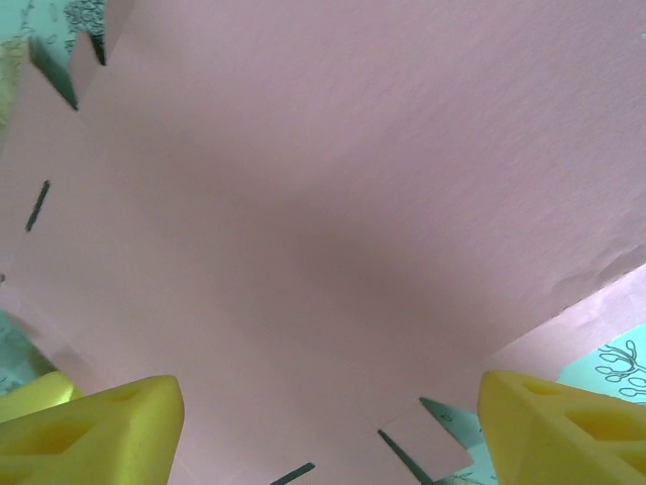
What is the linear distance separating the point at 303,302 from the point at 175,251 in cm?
7.4

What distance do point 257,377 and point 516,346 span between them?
0.419 feet

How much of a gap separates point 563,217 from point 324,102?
0.09 m

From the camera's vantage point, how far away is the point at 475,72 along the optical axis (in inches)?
4.99

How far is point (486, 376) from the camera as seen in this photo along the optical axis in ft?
0.29

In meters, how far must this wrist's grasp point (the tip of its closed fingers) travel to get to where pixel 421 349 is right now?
0.08

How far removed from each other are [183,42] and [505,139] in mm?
134

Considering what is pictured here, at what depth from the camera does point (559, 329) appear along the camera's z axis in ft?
0.47

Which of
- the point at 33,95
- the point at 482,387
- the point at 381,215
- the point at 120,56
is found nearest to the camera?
the point at 482,387

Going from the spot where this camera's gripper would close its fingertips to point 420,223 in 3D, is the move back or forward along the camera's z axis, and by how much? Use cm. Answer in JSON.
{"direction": "forward", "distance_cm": 5.6}

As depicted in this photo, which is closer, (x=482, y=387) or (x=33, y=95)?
(x=482, y=387)

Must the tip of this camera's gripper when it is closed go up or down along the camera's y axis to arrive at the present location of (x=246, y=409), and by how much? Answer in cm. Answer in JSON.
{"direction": "down", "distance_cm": 5.8}

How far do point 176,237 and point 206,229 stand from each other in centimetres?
2.1

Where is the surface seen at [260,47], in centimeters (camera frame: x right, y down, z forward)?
(-2.5, -7.5, 15.2)

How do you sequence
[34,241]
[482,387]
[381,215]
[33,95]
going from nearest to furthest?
[482,387], [381,215], [33,95], [34,241]

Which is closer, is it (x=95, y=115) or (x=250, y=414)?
(x=95, y=115)

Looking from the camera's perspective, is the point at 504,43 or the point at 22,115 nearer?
the point at 504,43

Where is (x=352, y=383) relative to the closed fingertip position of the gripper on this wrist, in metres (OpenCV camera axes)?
(0.011, 0.031, 0.093)

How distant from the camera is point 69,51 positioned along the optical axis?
18.9 cm

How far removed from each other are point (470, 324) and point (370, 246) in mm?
50

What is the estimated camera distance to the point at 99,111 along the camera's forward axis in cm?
19.4

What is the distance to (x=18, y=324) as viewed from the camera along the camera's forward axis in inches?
11.27

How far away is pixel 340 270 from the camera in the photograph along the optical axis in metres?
0.17

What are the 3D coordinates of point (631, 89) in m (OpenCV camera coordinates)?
(0.089, -0.044, 0.113)

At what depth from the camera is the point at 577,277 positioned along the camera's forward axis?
0.440 ft

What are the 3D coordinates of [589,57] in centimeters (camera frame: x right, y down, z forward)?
(7.8, -5.4, 11.4)

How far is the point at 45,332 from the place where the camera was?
274mm
